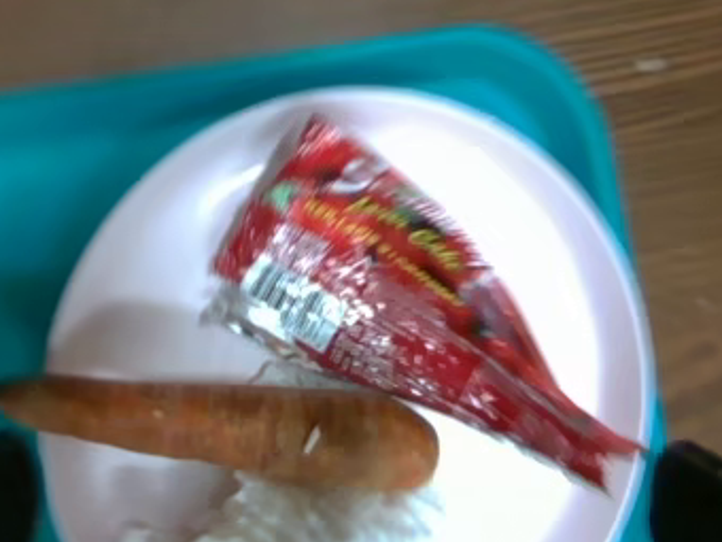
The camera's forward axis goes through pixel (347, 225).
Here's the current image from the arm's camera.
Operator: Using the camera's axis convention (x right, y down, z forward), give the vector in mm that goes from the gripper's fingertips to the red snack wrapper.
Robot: (5, -15, 106)
